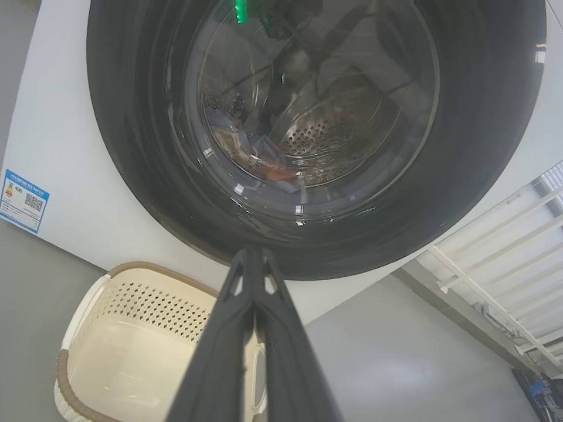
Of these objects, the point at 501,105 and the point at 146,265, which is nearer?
the point at 501,105

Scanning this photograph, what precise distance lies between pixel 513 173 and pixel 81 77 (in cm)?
55.7

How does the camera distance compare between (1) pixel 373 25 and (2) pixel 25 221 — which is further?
(2) pixel 25 221

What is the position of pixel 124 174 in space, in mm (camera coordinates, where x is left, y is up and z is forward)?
(202, 46, 353)

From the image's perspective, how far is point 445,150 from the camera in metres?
0.344

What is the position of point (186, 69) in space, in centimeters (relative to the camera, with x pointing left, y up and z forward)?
(11.0, 16.4, 31.8)

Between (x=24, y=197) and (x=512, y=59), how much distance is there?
2.131 ft

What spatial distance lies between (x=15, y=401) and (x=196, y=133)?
1.353 feet

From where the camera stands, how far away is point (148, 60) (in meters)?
0.286

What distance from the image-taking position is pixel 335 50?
13.09 inches

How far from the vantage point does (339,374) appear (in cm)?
77.0

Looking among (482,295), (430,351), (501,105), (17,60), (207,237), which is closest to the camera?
(501,105)

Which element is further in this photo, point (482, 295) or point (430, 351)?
point (482, 295)

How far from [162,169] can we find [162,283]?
20.6cm

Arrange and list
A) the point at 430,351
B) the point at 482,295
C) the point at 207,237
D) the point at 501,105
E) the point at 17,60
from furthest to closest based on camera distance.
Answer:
1. the point at 482,295
2. the point at 430,351
3. the point at 17,60
4. the point at 207,237
5. the point at 501,105

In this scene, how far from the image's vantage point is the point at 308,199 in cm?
43.2

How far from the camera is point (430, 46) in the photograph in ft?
0.962

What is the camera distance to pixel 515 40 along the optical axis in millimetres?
261

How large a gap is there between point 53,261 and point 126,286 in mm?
157

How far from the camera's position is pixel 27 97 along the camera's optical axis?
1.052 ft

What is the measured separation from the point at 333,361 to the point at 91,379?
23.62 inches

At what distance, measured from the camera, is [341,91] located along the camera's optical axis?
364 mm

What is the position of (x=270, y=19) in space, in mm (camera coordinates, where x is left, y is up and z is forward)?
(12, 214, 309)
